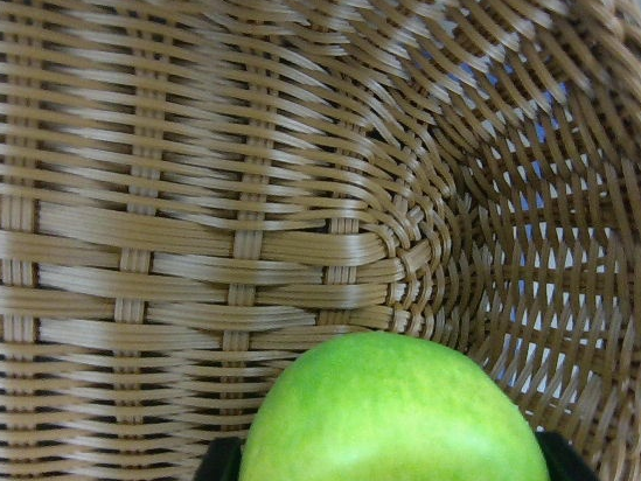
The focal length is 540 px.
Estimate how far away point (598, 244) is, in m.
0.178
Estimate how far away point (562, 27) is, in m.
0.150
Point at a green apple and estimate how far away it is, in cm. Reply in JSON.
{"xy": [383, 437], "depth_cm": 11.9}
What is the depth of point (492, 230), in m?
0.207
